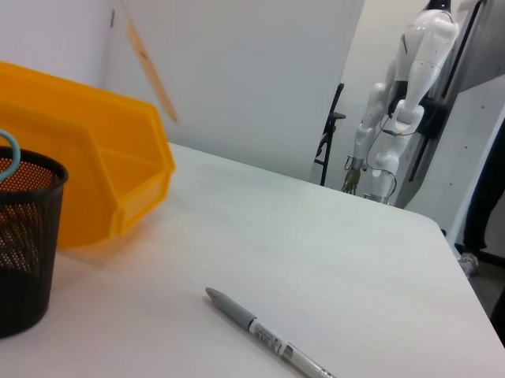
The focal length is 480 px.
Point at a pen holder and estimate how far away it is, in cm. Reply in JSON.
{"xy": [24, 245], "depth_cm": 29.7}
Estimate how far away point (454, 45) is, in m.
1.91
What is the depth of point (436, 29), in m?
1.76
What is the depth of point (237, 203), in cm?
64.1
